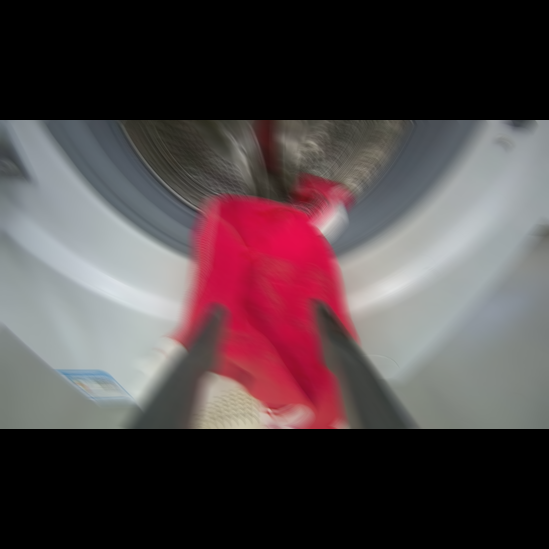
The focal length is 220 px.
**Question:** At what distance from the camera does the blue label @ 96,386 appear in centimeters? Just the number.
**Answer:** 29.5

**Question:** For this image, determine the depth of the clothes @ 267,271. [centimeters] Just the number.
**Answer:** 20.8

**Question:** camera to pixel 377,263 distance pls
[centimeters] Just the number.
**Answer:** 23.5

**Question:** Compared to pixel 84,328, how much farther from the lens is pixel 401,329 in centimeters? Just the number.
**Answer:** 6.9

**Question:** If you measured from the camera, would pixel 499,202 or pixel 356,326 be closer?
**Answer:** pixel 499,202

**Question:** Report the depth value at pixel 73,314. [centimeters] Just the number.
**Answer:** 20.7

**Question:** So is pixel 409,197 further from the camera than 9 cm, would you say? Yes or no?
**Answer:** Yes.

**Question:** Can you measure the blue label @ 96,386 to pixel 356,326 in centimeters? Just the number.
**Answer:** 36.1

